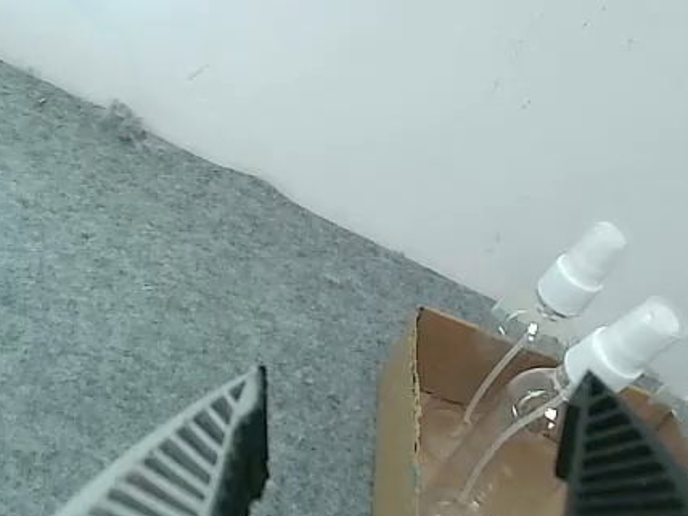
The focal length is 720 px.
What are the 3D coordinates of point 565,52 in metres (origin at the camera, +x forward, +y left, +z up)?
(0.431, -0.130, 0.121)

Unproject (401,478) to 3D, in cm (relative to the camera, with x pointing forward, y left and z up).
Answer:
(30.7, -2.4, -9.4)

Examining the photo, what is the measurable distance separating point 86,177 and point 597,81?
0.312 m

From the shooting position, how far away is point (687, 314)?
19.42 inches

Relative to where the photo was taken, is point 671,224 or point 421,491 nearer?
point 421,491

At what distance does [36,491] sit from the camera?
0.896 feet

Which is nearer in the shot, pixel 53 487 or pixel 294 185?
pixel 53 487

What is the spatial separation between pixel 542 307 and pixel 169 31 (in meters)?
0.302

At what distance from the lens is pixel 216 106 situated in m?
0.492

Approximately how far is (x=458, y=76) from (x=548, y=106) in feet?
0.191

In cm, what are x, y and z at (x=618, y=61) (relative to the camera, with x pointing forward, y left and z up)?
(42.8, -16.0, 11.4)

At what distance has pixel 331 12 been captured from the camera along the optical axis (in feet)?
1.467

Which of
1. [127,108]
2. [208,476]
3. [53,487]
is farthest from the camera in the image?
[127,108]

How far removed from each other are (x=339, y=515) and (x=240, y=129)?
0.277 m

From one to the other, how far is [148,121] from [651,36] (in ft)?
1.061

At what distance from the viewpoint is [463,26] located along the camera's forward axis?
436 mm

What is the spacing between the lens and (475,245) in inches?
19.76

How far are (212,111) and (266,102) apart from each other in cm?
3.9

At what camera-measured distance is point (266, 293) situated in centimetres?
42.3

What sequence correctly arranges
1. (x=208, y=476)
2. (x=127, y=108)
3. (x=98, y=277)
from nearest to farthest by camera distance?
(x=208, y=476), (x=98, y=277), (x=127, y=108)

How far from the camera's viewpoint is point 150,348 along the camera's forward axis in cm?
35.3

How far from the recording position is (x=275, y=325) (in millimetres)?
403

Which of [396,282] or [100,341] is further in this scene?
[396,282]
